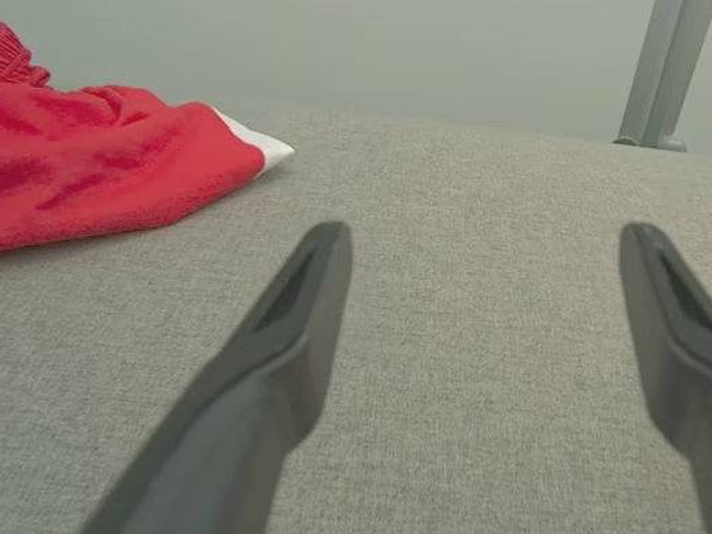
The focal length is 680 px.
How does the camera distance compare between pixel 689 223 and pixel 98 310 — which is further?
pixel 689 223

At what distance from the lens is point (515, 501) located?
21.8 centimetres

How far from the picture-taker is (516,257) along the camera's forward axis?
1.020 ft

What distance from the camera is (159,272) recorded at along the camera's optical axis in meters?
0.292

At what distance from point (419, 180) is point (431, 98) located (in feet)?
1.242

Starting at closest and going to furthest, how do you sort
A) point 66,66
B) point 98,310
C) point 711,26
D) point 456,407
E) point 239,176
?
point 456,407 → point 98,310 → point 239,176 → point 711,26 → point 66,66

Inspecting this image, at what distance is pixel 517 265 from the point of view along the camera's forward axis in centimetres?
30.6

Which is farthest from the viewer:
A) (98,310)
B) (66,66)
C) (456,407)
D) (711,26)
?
(66,66)

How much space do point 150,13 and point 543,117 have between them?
1.392ft

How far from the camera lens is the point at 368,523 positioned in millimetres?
211

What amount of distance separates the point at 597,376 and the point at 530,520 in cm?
6.8

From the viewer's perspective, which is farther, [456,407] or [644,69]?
[644,69]

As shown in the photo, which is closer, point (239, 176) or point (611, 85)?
point (239, 176)

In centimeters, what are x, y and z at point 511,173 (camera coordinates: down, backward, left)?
(-5.5, -38.3, -9.1)

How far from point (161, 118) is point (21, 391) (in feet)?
0.470

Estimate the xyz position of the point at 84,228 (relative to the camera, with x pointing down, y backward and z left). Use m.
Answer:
(-0.017, -0.298, 0.112)

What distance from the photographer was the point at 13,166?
0.286 metres

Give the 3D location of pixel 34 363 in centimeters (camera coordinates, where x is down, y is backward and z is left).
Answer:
(3.2, -25.3, 10.9)

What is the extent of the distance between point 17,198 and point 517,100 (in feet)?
1.784

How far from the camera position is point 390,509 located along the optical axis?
0.214 metres

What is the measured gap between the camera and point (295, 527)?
0.685 ft

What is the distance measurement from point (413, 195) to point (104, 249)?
14.7 cm

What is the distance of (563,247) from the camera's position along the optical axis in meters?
0.321
